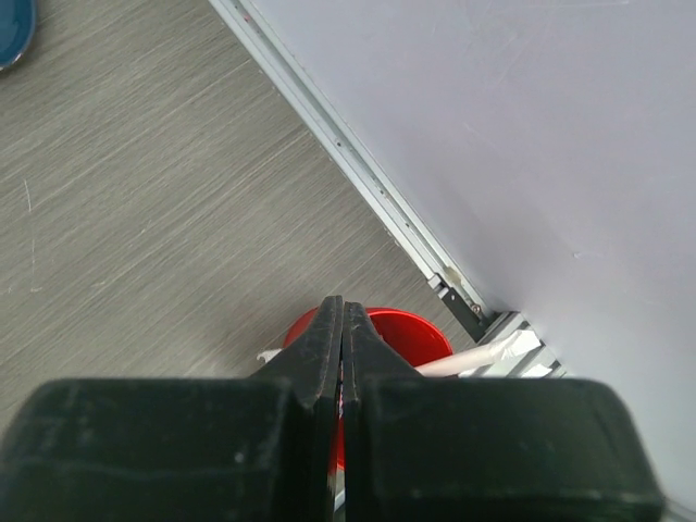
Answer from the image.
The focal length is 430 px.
(1) Say the depth of point (451, 20). (in inches)
Solution: 10.8 inches
(2) I'd like the distance from the camera to point (51, 285). (in inches)
Solution: 14.2 inches
(3) Find the depth of point (184, 196). (in inches)
Solution: 15.5 inches
(4) Is point (4, 418) nearer than 7 inches to the camera or not? Return a boolean.
Solution: False
(5) does point (561, 297) sit further than 8.9 inches away from the lens
Return a boolean.
Solution: True
(6) 10 inches: is point (231, 139) farther than that from the camera? Return a boolean.
Solution: True
(7) So how far away from us is point (213, 268) in this picture? (in inches)
Solution: 15.6 inches
